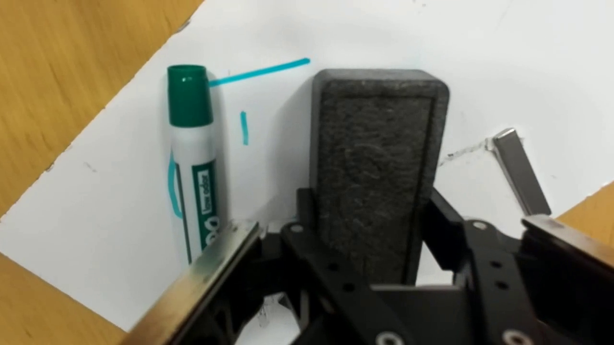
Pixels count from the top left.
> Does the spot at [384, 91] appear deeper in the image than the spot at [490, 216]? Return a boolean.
False
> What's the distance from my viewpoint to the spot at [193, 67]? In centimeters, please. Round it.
14 centimetres
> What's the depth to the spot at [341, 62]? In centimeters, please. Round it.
16 centimetres
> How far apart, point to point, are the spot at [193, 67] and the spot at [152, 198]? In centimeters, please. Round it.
8 centimetres
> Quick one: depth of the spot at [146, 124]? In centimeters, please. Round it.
17 centimetres
